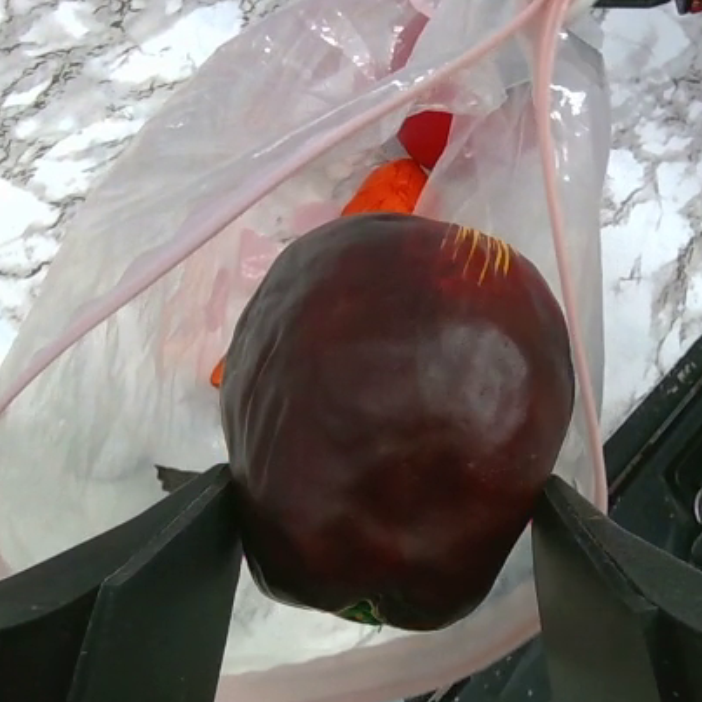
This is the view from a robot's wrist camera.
Question: How much distance lies between the bag at pixel (107, 392) and the red fruit at pixel (398, 387), point to point?
Answer: ~20.8 centimeters

Question: The red fruit at pixel (398, 387) — how wide is it in reality?
Answer: ~6.4 centimeters

Question: How far into the scene is the red fruit at pixel (398, 387), counting from the camera?
Answer: ~11.2 centimeters

